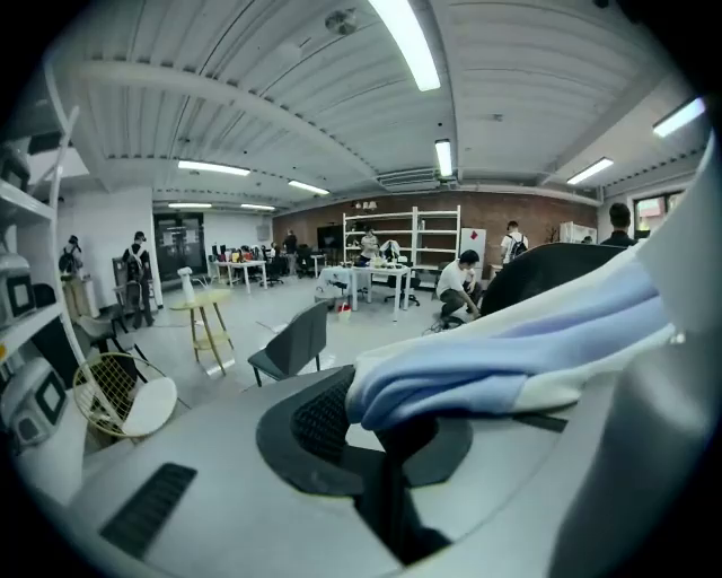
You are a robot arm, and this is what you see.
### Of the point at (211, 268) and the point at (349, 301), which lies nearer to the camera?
The point at (349, 301)

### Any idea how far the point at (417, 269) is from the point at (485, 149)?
~2.97 meters

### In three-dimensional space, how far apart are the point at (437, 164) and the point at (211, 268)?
~7.51 meters

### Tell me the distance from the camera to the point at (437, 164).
~3.05 meters

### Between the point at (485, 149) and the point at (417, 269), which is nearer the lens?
The point at (485, 149)

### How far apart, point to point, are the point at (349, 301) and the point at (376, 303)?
~0.54 meters

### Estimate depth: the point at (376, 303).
~3.31 meters

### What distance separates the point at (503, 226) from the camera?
~3.35 meters

